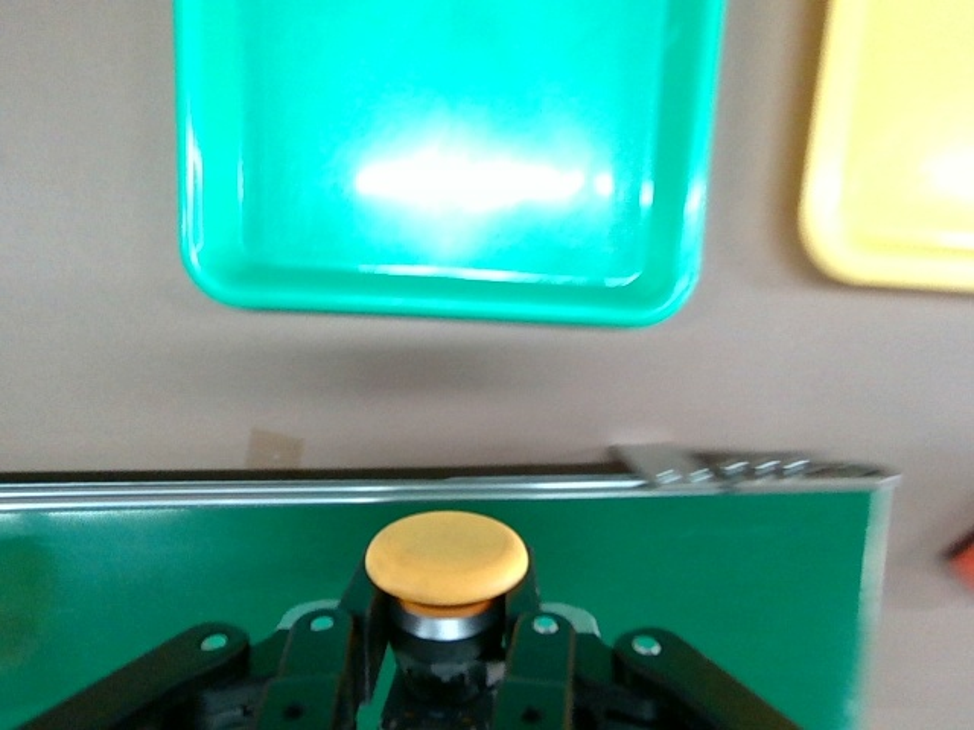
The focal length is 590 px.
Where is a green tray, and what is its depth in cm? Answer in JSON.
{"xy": [442, 92], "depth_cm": 29.6}
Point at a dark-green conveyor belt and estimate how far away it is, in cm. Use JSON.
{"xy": [152, 564], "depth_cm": 25.7}
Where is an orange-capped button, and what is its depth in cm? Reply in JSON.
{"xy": [445, 560], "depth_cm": 13.2}
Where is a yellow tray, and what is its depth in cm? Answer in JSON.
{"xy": [898, 152], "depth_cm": 30.8}
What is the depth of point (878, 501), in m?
0.271
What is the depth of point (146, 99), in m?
0.292
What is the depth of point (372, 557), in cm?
13.7
